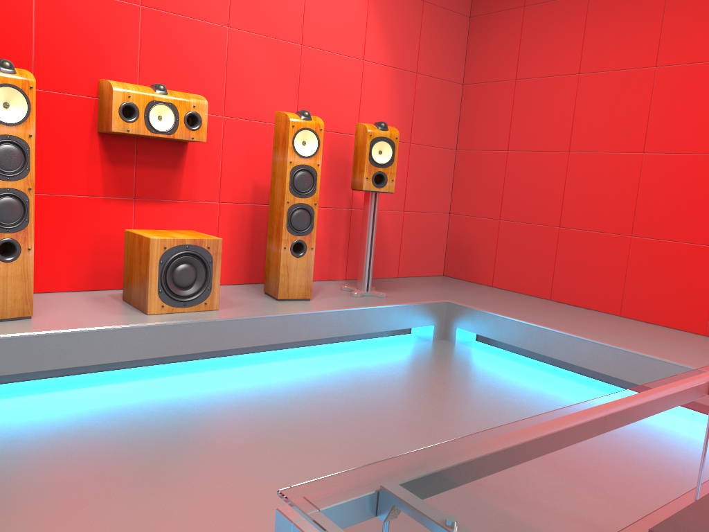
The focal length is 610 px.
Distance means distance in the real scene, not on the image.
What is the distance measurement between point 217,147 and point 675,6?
2.75 m

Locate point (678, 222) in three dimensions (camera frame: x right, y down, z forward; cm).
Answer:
(186, -25, 352)

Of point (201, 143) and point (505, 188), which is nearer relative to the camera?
point (201, 143)

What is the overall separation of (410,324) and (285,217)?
1000 mm

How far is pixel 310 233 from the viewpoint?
3.42m

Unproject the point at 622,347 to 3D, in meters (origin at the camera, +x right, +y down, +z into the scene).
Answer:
(1.30, 0.39, 2.98)

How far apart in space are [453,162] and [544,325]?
1.87 meters

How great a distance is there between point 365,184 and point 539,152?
1382 millimetres

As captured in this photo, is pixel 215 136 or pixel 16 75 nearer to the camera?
pixel 16 75

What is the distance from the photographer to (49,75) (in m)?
2.98

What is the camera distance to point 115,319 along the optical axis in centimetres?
271

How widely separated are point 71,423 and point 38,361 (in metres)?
0.36

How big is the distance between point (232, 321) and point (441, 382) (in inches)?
41.6

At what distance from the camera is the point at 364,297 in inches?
147

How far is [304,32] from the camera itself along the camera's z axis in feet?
12.5

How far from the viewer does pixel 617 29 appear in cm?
378

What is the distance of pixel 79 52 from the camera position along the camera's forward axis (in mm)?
3045

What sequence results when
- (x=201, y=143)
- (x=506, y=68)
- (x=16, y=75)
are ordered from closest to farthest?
1. (x=16, y=75)
2. (x=201, y=143)
3. (x=506, y=68)

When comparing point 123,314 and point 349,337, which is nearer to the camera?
point 123,314

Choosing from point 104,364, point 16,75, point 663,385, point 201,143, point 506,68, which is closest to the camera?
point 663,385

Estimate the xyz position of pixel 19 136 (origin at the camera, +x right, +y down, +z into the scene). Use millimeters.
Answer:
(-1346, -518, 2463)

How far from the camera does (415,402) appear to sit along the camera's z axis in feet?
8.90

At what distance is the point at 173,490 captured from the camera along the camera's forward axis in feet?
5.90
